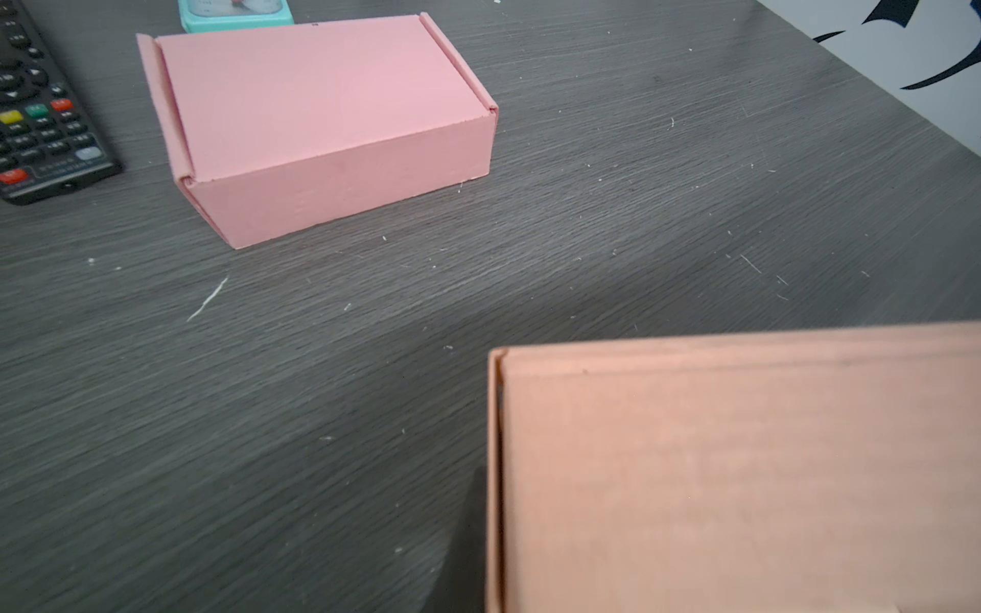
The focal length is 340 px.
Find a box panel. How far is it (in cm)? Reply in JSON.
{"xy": [744, 478], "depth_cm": 5.4}
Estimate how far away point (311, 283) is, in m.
0.172
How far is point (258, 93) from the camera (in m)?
0.169
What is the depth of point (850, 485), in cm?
5.4
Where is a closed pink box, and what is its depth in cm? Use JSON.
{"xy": [318, 121], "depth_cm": 16.7}
